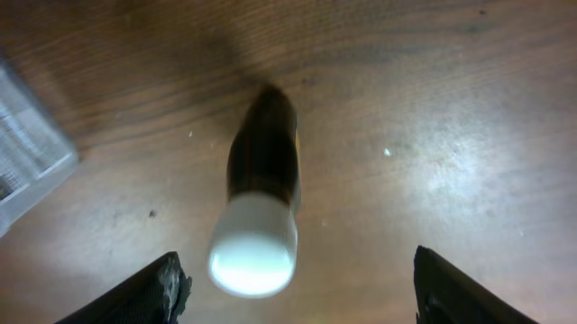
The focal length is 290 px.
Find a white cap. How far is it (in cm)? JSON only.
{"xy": [253, 244], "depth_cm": 9.3}
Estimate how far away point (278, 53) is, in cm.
16.9
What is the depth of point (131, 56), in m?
0.172
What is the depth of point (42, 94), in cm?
18.6
